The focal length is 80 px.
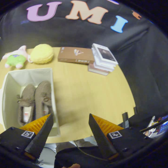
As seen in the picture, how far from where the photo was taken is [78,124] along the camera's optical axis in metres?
0.348

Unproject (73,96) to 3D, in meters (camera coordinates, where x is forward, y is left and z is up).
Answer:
(0.424, 0.059, -0.079)

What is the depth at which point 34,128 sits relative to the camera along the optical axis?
0.071 meters

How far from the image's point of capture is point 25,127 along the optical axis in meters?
0.067

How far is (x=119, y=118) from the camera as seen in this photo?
0.441 meters

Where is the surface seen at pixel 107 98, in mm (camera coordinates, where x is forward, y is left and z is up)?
(488, -156, -109)

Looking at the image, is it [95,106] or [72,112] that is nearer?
[72,112]

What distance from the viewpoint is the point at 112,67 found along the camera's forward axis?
1.860 feet

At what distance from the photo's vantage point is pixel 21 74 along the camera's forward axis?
0.235 m

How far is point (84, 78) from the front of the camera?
51.7 centimetres

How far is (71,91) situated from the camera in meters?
0.434

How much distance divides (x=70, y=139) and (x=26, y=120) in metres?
0.246

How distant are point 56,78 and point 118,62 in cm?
106.6

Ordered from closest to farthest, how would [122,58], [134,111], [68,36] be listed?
1. [134,111]
2. [68,36]
3. [122,58]

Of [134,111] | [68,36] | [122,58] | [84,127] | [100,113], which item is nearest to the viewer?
[84,127]

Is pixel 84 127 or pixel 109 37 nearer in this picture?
pixel 84 127

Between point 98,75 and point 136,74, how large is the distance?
2.524 feet

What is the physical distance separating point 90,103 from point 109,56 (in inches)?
17.63

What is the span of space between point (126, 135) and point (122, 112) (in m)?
0.504

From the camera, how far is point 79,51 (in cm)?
55.6

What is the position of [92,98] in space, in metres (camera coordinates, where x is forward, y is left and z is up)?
(0.455, -0.055, -0.102)

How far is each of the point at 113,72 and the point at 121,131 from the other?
2.159ft

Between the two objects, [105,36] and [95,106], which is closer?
[95,106]
